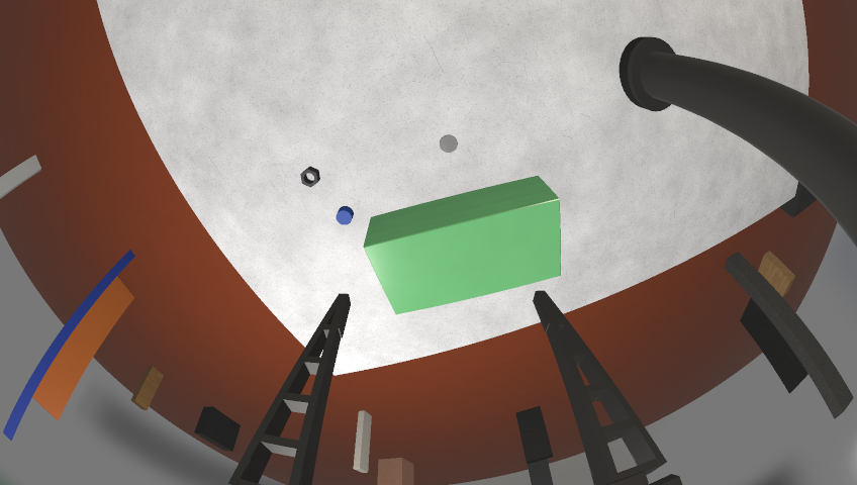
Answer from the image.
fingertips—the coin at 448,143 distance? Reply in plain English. Roughly 19.9 centimeters.
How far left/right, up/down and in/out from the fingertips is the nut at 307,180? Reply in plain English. You'd move 14.1 centimeters to the left, 0.2 centimeters up and 19.1 centimeters forward.
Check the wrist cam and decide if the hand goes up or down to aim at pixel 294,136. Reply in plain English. The answer is up.
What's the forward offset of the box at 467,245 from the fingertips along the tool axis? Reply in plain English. Roughly 13.6 centimeters ahead of the tips.
